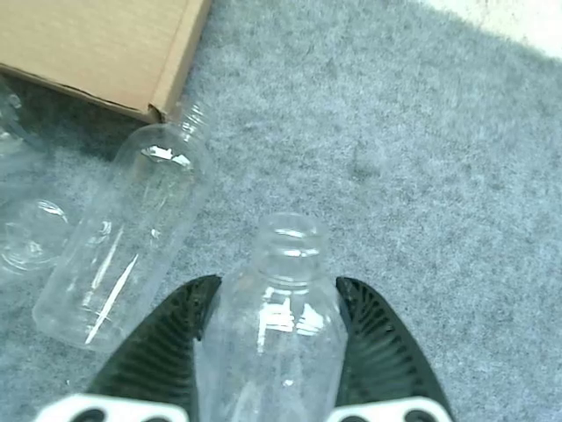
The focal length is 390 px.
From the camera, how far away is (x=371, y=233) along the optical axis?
0.703 feet

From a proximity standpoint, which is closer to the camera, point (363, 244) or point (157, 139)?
point (157, 139)

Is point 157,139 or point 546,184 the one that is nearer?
point 157,139

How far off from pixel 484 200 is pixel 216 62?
16.5 centimetres

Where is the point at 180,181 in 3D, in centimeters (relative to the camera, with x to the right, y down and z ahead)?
(-5.4, -1.5, 19.4)

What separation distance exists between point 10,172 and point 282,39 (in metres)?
0.14

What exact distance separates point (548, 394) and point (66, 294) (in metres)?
0.28

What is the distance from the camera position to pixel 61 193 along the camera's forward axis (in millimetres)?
184

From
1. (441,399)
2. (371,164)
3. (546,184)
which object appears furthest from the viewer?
(546,184)

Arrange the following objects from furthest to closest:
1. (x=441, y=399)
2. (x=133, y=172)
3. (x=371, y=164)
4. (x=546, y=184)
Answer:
1. (x=546, y=184)
2. (x=371, y=164)
3. (x=133, y=172)
4. (x=441, y=399)

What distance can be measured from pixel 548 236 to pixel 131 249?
0.770ft

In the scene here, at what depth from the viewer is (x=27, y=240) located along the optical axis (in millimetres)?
182

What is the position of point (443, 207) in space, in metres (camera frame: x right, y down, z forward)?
(0.086, -0.002, 0.223)

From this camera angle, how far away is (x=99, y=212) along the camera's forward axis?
7.38 inches

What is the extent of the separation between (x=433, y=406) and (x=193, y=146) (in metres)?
0.16

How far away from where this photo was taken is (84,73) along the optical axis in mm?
184

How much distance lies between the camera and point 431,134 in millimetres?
220

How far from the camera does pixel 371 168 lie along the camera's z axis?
21.4cm

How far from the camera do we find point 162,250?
0.19 metres

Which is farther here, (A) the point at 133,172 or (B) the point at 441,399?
(A) the point at 133,172

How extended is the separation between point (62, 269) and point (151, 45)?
0.372 feet

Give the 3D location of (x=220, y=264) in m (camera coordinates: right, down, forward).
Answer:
(-0.035, 0.026, 0.199)

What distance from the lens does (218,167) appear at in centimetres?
19.8
